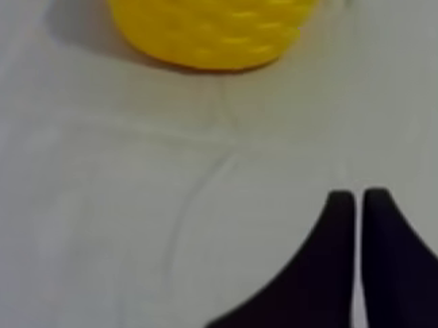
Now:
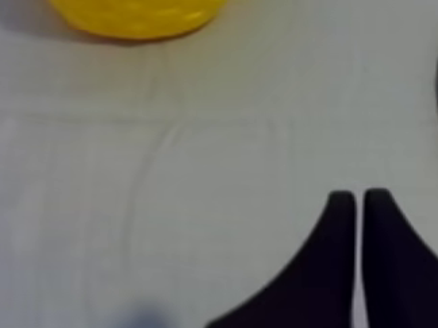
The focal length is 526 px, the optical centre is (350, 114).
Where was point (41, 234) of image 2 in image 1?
[76, 239]
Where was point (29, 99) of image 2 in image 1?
[80, 109]
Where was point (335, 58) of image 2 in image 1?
[396, 109]
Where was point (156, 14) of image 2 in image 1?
[223, 40]
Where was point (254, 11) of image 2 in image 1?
[316, 59]
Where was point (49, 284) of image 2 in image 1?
[78, 291]
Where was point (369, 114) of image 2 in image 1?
[429, 162]
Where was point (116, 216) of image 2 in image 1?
[162, 232]
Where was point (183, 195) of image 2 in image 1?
[236, 219]
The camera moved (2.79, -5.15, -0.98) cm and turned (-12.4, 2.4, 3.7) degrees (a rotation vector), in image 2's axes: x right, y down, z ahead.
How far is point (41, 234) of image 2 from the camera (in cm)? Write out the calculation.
In image 1: (76, 239)
Lens distortion: too large to triangulate
Depth by eye: about 28.7 cm
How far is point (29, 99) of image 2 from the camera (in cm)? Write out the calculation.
In image 1: (80, 109)
Lens distortion: too large to triangulate
Depth by eye: about 33.5 cm
